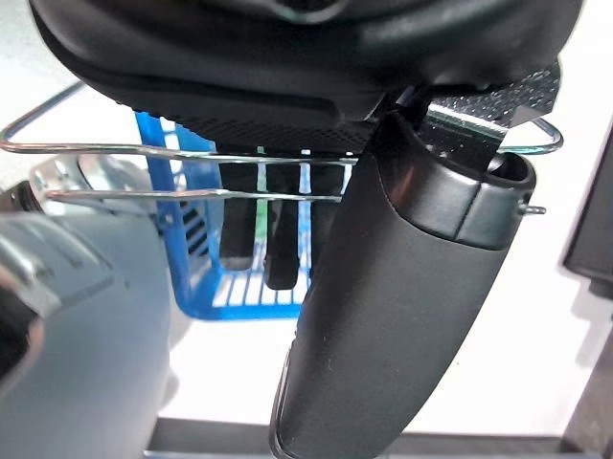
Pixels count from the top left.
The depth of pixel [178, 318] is 58 cm.
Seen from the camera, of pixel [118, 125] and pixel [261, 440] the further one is pixel [261, 440].
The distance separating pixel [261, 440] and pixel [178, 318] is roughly 30 cm.
